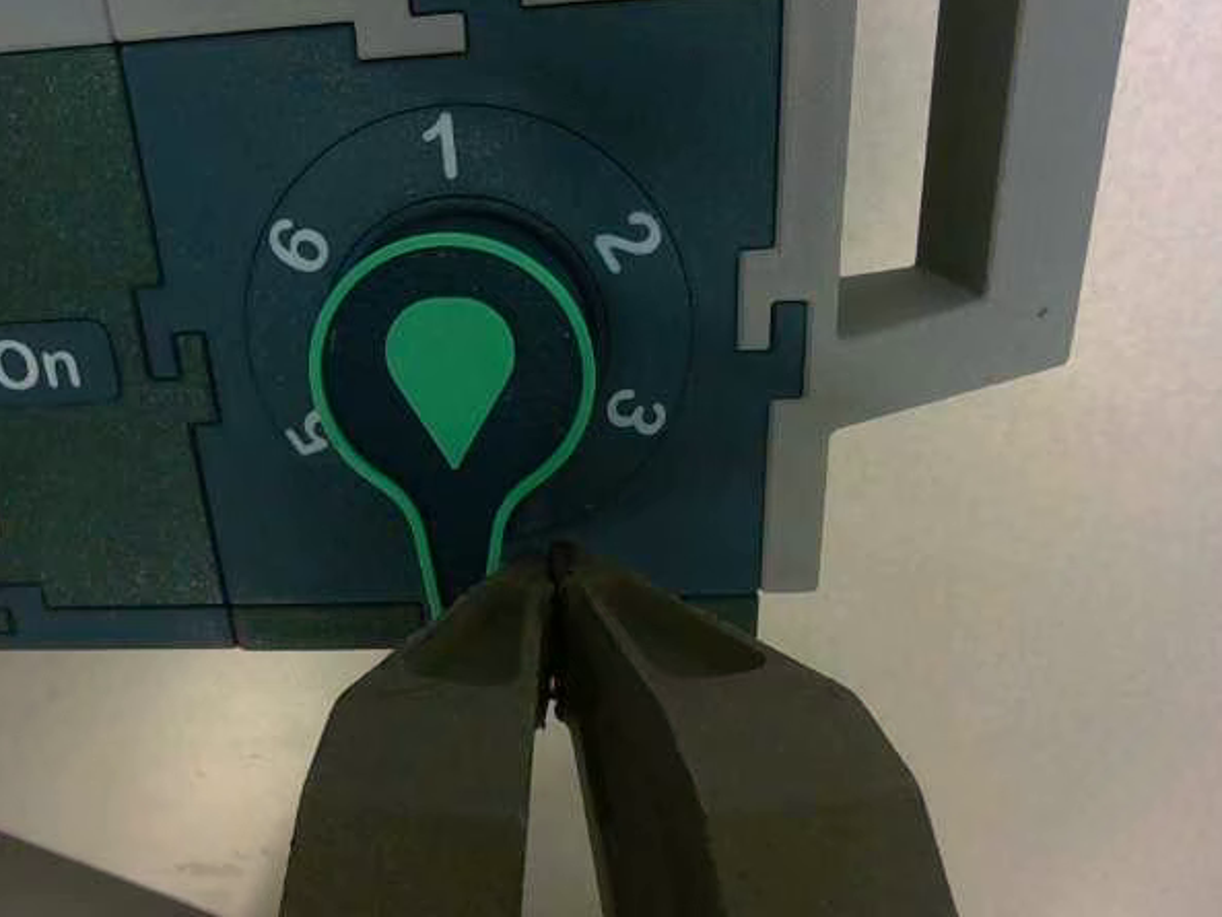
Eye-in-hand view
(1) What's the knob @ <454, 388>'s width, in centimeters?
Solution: 4.1
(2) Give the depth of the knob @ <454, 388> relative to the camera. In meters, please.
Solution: 0.126
